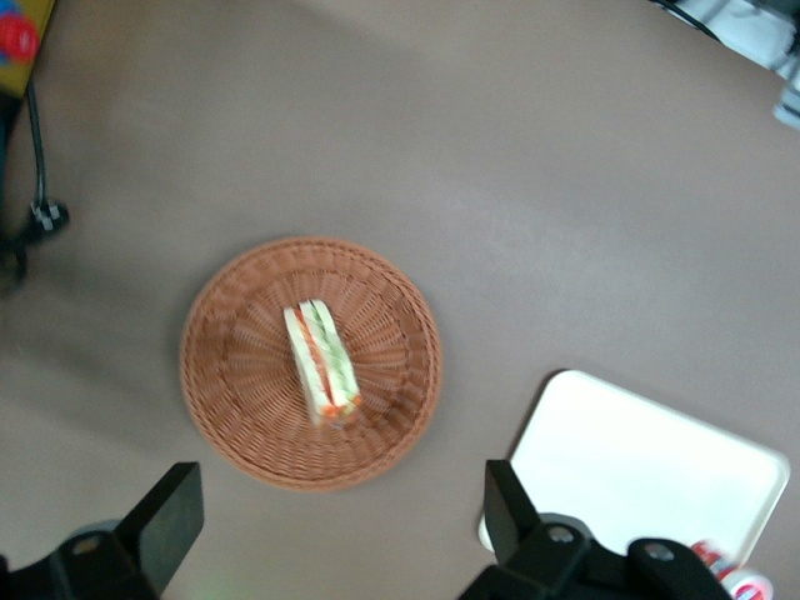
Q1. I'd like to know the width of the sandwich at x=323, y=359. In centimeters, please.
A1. 5.5 cm

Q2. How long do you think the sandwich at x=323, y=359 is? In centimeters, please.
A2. 15.8 cm

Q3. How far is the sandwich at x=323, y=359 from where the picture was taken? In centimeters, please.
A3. 50.7 cm

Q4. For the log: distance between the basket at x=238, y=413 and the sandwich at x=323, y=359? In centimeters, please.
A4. 15.7 cm

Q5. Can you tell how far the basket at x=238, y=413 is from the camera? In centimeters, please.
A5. 58.3 cm

